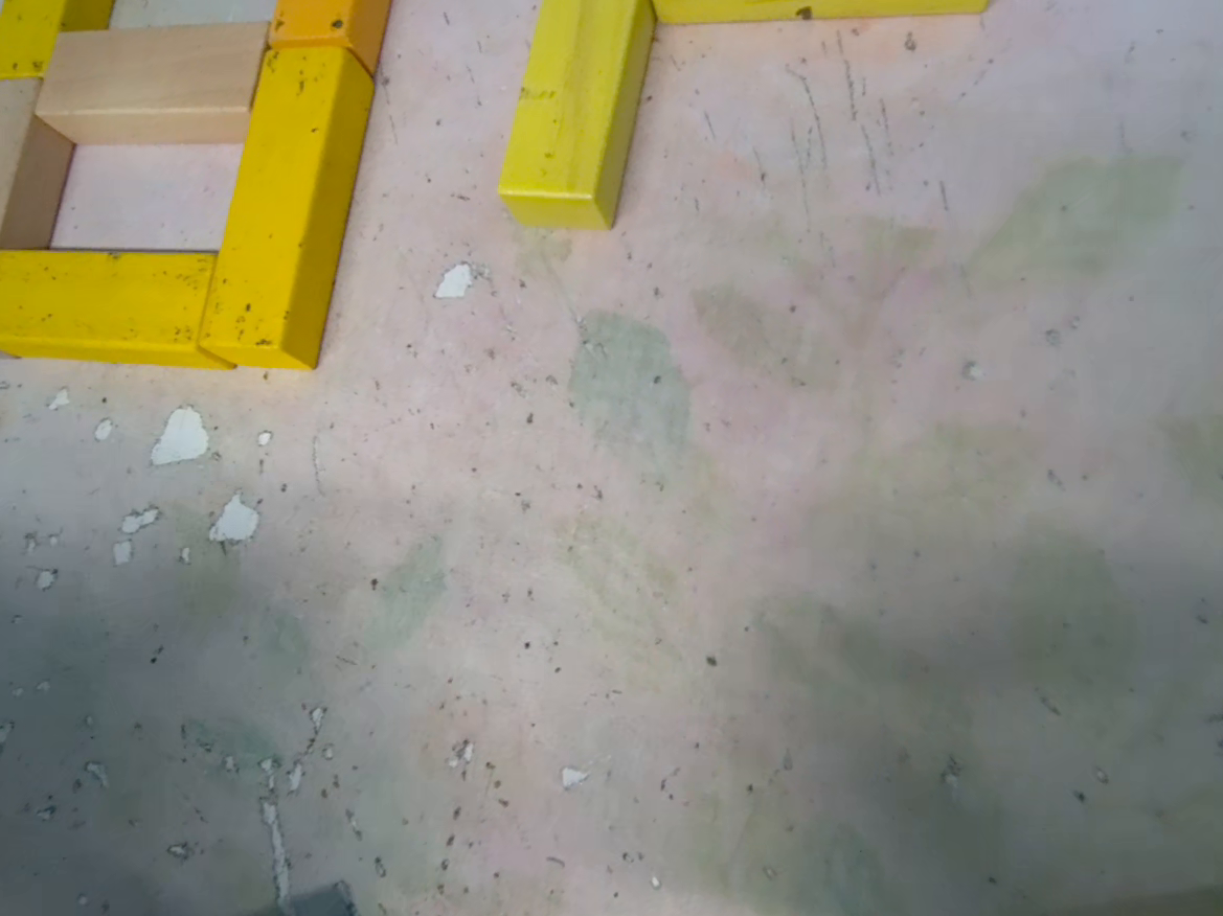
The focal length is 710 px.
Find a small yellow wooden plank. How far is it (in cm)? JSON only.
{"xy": [590, 40], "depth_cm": 19.4}
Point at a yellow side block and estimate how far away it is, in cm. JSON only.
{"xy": [82, 306], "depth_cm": 22.3}
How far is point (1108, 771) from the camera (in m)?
0.15
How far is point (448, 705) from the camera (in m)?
0.19
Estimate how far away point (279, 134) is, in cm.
21.4
